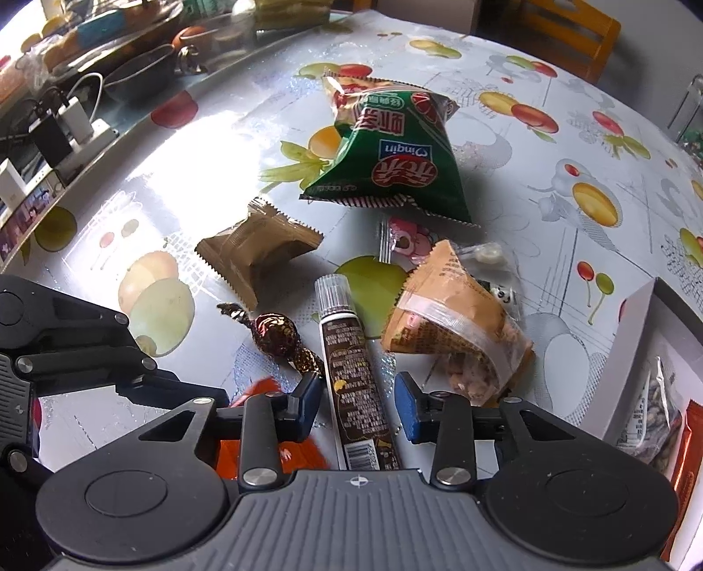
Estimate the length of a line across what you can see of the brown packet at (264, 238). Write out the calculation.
Physical span ~ 5.6 cm
Edge pixels: (223, 279), (288, 216)
Apparent span = sqrt((288 - 223)**2 + (279 - 216)**2) = 91 px
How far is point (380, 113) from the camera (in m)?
0.174
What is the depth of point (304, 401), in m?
0.107
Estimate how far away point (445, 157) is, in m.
0.187
